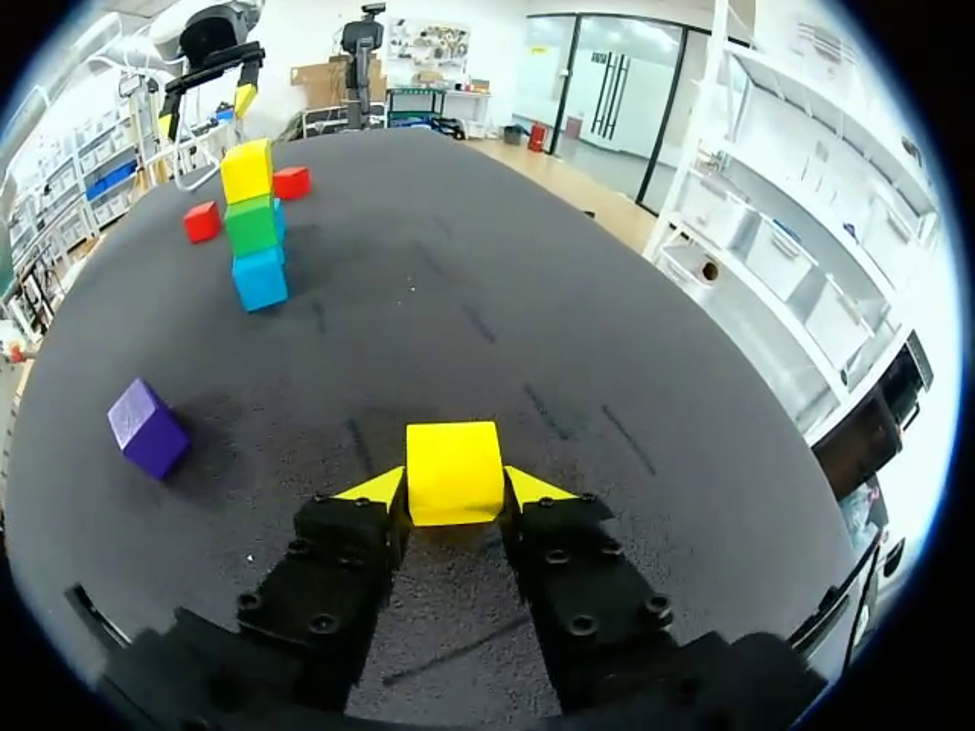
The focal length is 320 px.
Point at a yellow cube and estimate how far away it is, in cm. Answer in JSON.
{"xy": [454, 472], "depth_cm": 9.1}
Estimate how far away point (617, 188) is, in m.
2.918
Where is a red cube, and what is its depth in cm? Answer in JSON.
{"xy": [293, 181], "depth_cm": 26.6}
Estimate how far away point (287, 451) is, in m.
0.114
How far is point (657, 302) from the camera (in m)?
0.220
